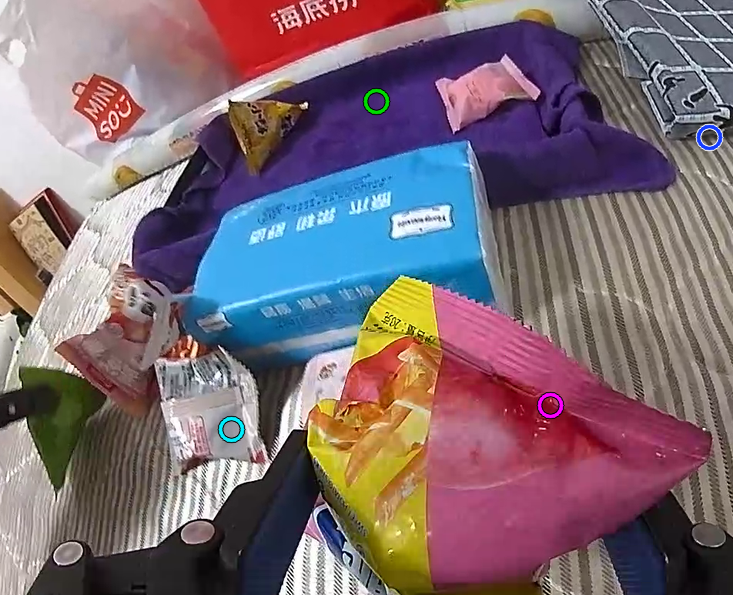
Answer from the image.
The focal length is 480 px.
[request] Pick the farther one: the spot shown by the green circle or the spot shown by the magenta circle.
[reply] the spot shown by the green circle
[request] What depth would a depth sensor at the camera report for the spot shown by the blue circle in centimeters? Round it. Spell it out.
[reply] twenty-four centimetres
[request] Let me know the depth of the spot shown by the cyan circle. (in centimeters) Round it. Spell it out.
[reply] twenty-three centimetres
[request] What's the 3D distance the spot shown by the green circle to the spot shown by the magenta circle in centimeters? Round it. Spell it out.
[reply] thirty-eight centimetres
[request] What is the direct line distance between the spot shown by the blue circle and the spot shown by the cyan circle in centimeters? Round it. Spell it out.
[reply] thirty-four centimetres
